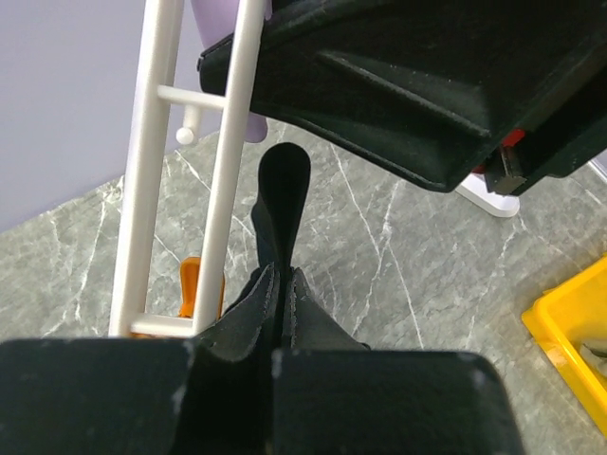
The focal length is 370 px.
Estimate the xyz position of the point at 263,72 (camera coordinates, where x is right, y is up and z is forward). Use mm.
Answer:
(-10, 42, 99)

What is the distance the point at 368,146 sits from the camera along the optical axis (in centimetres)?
11.1

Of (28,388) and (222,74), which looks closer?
(28,388)

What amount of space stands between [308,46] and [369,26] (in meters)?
0.01

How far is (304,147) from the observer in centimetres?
58.1

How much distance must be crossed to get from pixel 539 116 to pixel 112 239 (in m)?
0.52

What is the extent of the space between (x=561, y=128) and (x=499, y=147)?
1.6cm

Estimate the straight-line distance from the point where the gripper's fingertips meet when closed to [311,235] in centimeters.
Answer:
38.2

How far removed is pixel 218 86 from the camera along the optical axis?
4.04 inches

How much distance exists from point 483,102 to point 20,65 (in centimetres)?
42.8

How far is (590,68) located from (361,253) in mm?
458

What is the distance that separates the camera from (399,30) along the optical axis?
8.5 centimetres

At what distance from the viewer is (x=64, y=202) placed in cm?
51.7

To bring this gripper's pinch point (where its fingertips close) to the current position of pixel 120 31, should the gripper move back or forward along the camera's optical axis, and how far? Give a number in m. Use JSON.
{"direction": "forward", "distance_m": 0.228}

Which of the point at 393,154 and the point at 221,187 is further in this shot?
the point at 393,154

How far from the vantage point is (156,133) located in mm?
89

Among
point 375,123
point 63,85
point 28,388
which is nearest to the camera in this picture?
point 28,388

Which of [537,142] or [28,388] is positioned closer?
[28,388]

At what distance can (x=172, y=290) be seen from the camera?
0.49 m

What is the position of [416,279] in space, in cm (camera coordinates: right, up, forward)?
(16.1, -6.9, 52.1)

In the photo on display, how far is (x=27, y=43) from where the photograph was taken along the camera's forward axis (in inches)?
13.37

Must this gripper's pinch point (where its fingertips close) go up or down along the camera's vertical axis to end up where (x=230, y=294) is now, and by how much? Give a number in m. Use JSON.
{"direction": "down", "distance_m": 0.067}

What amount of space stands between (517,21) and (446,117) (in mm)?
24

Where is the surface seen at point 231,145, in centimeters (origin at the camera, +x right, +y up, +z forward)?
(-1.5, 1.9, 8.2)

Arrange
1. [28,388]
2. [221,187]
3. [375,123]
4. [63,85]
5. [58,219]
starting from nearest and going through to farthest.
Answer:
[28,388] < [221,187] < [375,123] < [63,85] < [58,219]

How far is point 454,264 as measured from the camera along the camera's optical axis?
21.03 inches

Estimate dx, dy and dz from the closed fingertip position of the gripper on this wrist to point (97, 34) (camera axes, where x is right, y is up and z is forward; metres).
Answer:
(-0.199, 0.213, 0.218)
